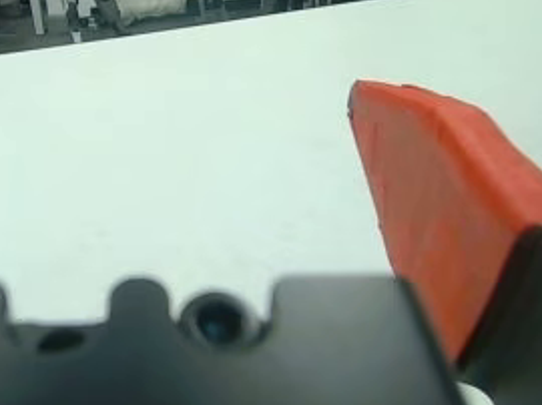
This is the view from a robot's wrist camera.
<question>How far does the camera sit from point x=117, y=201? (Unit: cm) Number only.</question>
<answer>31.4</answer>
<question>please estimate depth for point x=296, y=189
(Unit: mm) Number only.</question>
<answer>327</answer>
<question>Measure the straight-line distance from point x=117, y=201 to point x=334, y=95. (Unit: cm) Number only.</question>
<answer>19.3</answer>
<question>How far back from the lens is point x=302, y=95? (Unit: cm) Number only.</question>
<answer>44.3</answer>
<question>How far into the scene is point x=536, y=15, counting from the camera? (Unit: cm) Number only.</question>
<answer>60.1</answer>
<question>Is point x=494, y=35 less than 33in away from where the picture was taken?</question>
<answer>yes</answer>
